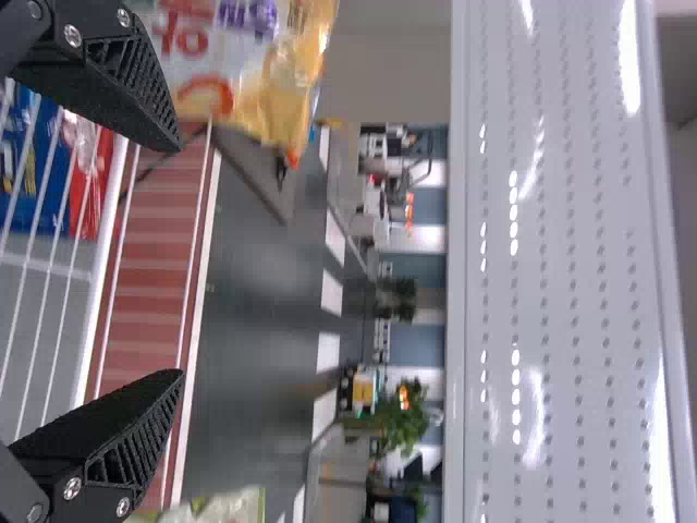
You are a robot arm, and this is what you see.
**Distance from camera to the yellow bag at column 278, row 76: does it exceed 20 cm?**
yes

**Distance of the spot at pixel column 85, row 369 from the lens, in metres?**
It's roughly 0.405 m from the lens.

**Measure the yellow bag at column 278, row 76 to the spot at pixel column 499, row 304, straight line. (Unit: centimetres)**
~29.9 cm

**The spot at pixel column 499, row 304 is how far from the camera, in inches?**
I'd say 14.7 in.

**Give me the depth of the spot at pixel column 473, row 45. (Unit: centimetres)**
The spot at pixel column 473, row 45 sits about 42.6 cm away.

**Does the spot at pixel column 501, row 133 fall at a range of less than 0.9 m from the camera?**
yes

